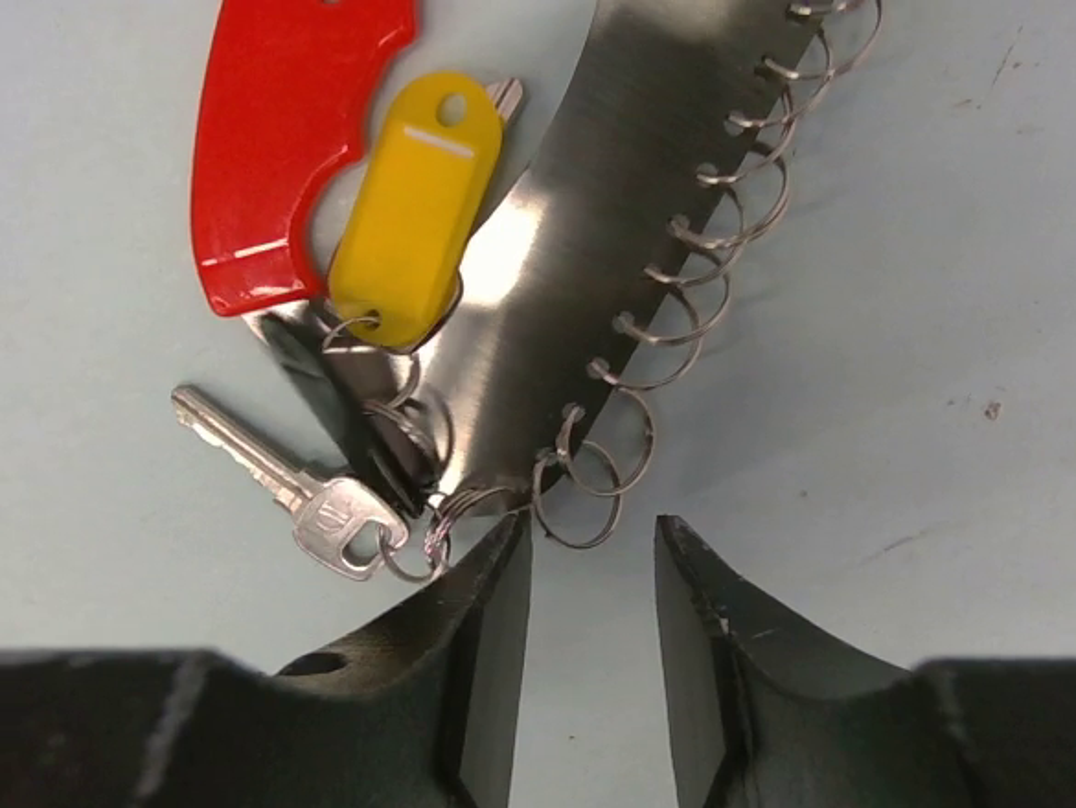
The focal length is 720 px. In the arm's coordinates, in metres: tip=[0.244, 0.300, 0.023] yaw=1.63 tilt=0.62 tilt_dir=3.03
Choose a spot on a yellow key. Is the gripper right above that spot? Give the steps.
Yellow key: pixel (434, 155)
Spot straight below the gripper: (587, 514)
Offset right in the picture ≈ -0.027 m
Offset up in the picture ≈ 0.072 m
Picture right, in the arm's axes = (cos(yaw), sin(yaw)) = (cos(1.63), sin(1.63)) = (-0.059, 0.998)
Picture up, in the arm's axes = (-sin(yaw), cos(yaw)) = (-0.998, -0.059)
Move = offset right × picture right + offset up × picture up = -0.027 × (-0.059, 0.998) + 0.072 × (-0.998, -0.059) = (-0.070, -0.031) m
New position = tip + move = (0.244, 0.300) + (-0.070, -0.031) = (0.174, 0.269) m
Distance to move = √((-0.070)² + (-0.031)²) = 0.077 m
Lined up (within 0.02 m)? 0.077 ≥ 0.02, so no
